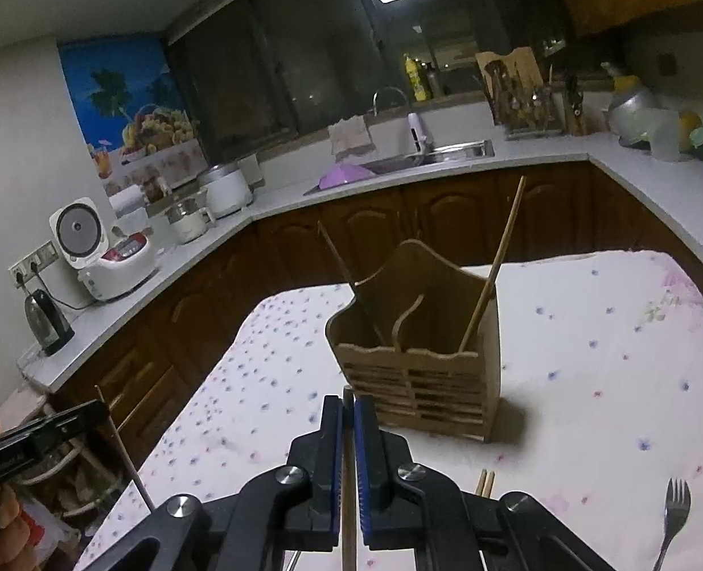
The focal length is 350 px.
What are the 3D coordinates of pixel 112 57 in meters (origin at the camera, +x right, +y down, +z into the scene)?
(-1.455, -1.470, 1.451)

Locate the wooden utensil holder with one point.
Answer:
(415, 374)

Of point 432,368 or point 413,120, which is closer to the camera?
point 432,368

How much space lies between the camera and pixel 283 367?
0.519 m

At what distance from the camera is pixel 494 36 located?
4.409ft

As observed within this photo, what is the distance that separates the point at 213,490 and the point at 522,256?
4.147ft

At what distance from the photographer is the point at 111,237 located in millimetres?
1401

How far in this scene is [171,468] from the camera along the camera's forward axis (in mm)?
383

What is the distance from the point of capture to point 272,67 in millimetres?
1821

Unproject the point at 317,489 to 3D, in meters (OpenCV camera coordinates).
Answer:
(-0.008, 0.049, 0.074)

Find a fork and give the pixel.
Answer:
[669,522]

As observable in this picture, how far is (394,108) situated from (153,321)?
1.449 m

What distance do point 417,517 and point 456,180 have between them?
1.253m

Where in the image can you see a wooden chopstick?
[349,550]

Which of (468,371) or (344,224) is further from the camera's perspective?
(344,224)

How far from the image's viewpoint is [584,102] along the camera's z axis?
1.209 meters

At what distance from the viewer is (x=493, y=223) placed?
3.977 ft

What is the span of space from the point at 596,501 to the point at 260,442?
1.230ft

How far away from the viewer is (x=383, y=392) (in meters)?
0.332

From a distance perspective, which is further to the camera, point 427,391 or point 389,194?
point 389,194
